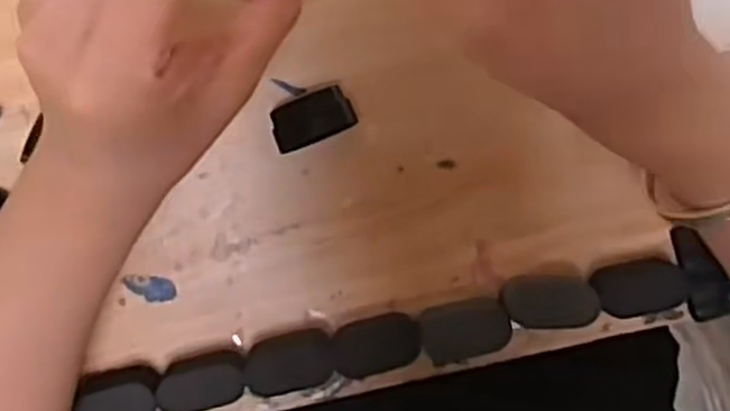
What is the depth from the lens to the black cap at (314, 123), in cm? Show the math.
Opposite edges: (272, 134), (351, 101)
Physical span across the line of sight: about 3.6 cm
Span in pixels = sqrt((351 - 272)^2 + (134 - 101)^2) = 86 px
Focal length: about 850 px
Depth = focal length * physical span / span in pixels = 850 * 3.6 / 86 = 35.6 cm
